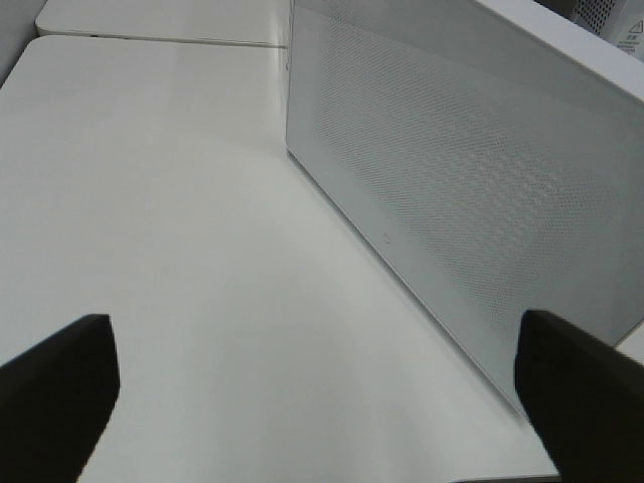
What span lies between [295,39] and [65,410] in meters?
0.40

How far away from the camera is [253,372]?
0.37 m

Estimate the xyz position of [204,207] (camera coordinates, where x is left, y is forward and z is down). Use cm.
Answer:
(11.1, 47.8, -1.1)

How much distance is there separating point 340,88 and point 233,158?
166 millimetres

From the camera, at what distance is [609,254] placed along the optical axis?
0.828 ft

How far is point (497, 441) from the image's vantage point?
35.1 cm

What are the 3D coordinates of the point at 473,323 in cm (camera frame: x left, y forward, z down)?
(-11.4, 37.0, 7.7)

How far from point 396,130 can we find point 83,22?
541 millimetres

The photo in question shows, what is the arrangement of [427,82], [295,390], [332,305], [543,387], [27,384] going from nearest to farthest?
[27,384] < [543,387] < [427,82] < [295,390] < [332,305]

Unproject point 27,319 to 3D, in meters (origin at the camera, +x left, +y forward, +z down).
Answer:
(0.225, 0.386, 0.077)

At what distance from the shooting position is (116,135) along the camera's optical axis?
53.8cm

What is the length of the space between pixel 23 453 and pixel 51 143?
509 millimetres

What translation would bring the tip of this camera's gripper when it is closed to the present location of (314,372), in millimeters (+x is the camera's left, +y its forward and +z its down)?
(4, 254, 84)

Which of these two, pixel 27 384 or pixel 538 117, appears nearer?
pixel 27 384

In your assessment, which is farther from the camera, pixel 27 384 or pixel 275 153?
pixel 275 153

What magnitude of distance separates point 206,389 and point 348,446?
108 mm

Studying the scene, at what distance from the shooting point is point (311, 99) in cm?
45.5

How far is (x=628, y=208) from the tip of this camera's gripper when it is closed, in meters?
0.19

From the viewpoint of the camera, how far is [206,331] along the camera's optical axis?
1.282 ft

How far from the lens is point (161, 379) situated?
0.36 metres

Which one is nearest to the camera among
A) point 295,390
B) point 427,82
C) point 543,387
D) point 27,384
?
point 27,384

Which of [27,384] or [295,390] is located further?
[295,390]

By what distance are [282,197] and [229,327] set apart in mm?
150

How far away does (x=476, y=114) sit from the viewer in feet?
0.96

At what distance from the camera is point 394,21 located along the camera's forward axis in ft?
1.07

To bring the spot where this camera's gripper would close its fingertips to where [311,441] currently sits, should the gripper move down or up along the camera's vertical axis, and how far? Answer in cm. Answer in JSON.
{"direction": "down", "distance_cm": 12.0}

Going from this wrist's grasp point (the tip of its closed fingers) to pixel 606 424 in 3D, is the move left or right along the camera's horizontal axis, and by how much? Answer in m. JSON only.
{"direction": "right", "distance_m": 0.051}
